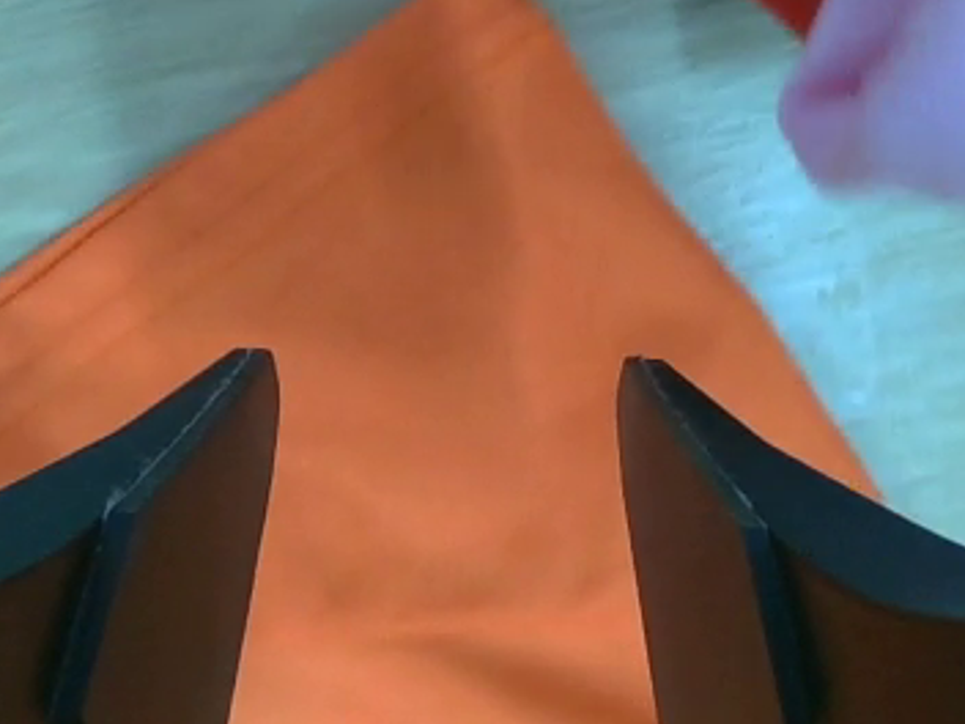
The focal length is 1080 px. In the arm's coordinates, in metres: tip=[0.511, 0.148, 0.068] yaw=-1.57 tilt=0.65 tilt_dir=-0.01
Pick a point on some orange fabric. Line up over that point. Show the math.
Orange fabric: at (434, 228)
Spot straight below the gripper: (443, 289)
Gap right in the picture ≈ -0.002 m
Gap up in the picture ≈ 0.011 m
Picture right, in the arm's axes = (cos(yaw), sin(yaw)) = (cos(-1.57), sin(-1.57)) = (0.001, -1.000)
Picture up, in the arm's axes = (-sin(yaw), cos(yaw)) = (1.000, 0.001)
Move = gap right × picture right + gap up × picture up = -0.002 × (0.001, -1.000) + 0.011 × (1.000, 0.001) = (0.011, 0.002) m
Target = tip + move = (0.511, 0.148) + (0.011, 0.002) = (0.522, 0.150) m
Length of the move = √(0.011² + 0.002²) = 0.011 m
Already lined up (within 0.02 m)? 0.011 < 0.02, so yes
